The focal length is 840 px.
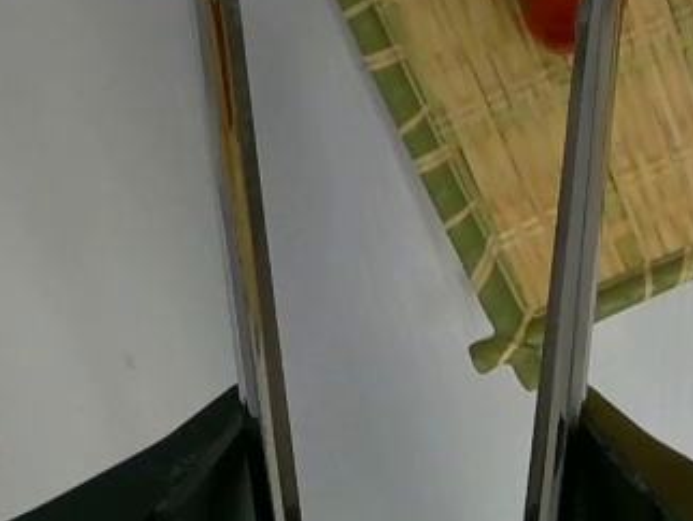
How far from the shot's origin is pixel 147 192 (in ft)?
0.832

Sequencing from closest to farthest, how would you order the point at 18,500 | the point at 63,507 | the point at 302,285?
the point at 63,507
the point at 302,285
the point at 18,500

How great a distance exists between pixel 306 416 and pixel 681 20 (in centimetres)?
16.5

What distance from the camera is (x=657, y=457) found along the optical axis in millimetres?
99

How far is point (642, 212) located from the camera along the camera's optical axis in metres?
0.230

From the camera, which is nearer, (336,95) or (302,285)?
(336,95)

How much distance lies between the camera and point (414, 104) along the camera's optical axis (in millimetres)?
224

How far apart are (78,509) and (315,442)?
199 mm

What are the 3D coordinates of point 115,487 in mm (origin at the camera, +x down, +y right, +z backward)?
(25, -26, -95)

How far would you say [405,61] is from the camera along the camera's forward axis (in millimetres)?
221

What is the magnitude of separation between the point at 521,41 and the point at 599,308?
7.7cm

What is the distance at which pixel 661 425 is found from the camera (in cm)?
26.5

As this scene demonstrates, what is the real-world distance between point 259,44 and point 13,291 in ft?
0.375

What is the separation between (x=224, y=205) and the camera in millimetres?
252

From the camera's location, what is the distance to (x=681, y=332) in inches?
9.90

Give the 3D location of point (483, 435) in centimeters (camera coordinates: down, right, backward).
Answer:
(5.8, 4.5, -27.5)

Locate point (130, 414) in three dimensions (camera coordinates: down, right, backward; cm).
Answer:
(5.2, -7.2, -28.7)

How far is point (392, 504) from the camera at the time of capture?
0.953 feet

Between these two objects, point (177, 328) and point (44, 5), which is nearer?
point (44, 5)

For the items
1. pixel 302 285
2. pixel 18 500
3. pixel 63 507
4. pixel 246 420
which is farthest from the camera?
pixel 18 500

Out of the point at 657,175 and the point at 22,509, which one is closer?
the point at 657,175
